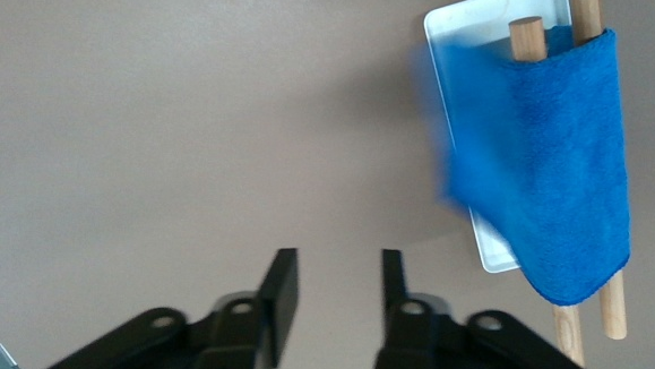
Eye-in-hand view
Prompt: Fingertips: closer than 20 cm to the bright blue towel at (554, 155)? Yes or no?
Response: yes

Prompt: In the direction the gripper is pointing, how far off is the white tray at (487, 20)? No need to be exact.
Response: 7 in

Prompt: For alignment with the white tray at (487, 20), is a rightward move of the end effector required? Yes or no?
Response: yes

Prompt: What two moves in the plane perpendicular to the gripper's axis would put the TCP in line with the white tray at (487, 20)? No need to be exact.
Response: right by 4 in / up by 5 in

